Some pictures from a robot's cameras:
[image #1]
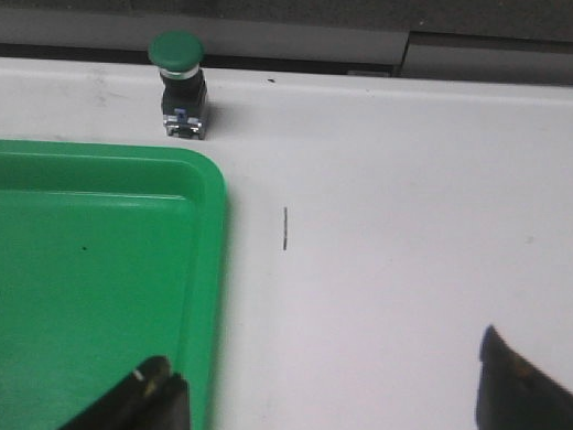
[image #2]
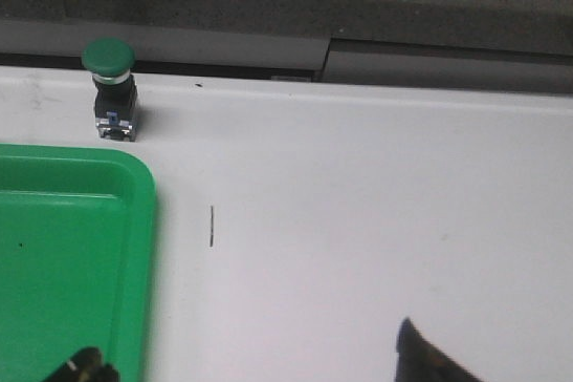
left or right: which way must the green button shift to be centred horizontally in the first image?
right
